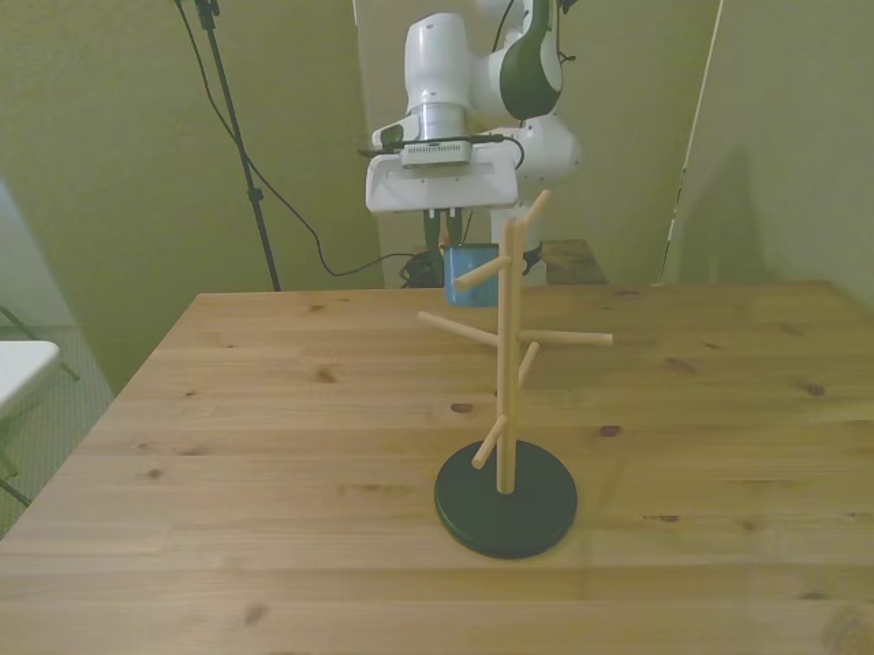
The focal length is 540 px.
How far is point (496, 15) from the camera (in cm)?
83.4
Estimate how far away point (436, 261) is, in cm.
70.2
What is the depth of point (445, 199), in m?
0.69
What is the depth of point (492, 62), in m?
0.72
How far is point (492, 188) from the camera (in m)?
0.69
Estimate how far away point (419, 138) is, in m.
0.68
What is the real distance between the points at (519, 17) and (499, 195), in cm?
28.3
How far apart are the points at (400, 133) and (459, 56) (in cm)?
12.0
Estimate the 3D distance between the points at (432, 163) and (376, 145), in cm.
7.5
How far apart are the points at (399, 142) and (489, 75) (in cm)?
15.8
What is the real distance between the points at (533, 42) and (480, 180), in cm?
20.1
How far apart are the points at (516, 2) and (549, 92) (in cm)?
17.4
